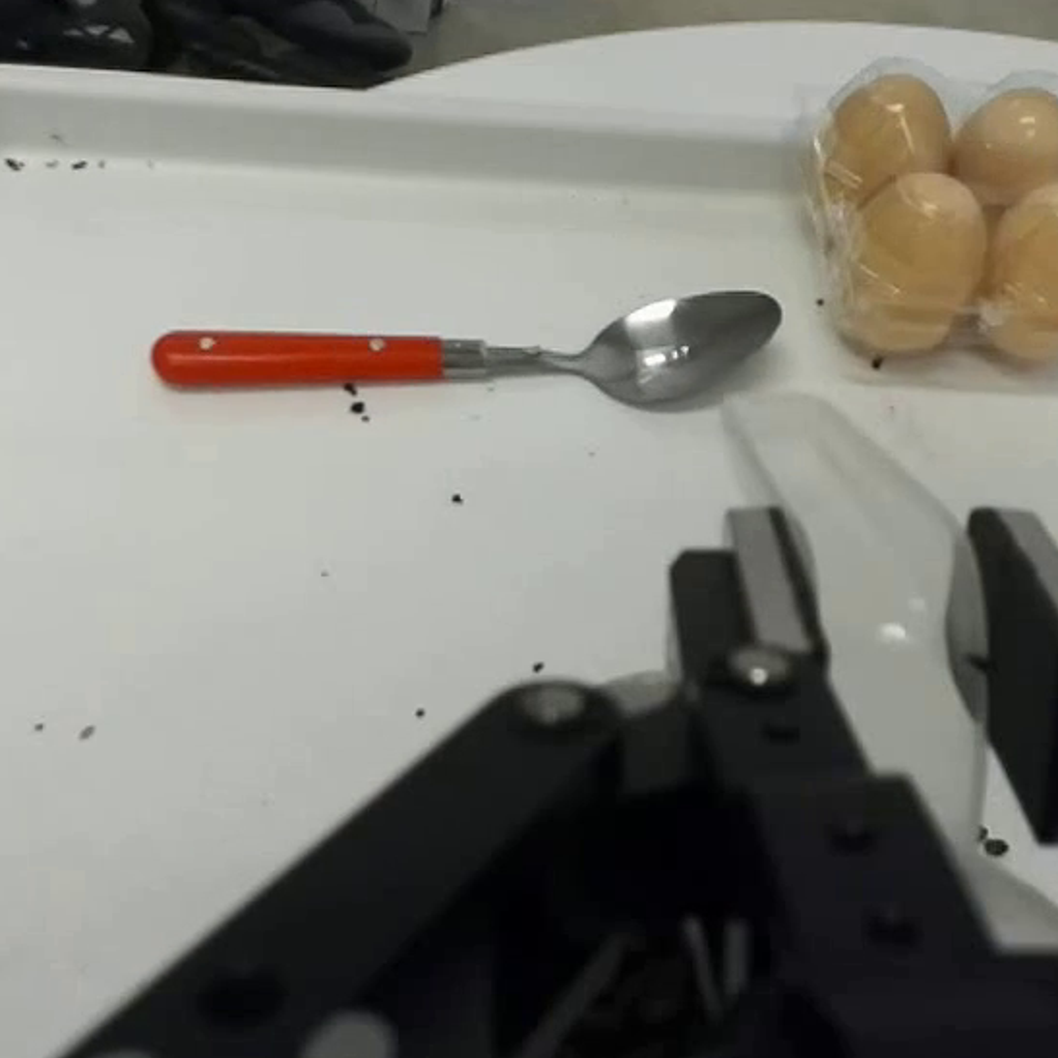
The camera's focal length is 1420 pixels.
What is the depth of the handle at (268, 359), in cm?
40.8
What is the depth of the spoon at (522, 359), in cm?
42.8
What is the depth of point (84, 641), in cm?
36.5
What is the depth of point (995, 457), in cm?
45.5
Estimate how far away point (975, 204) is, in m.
0.45
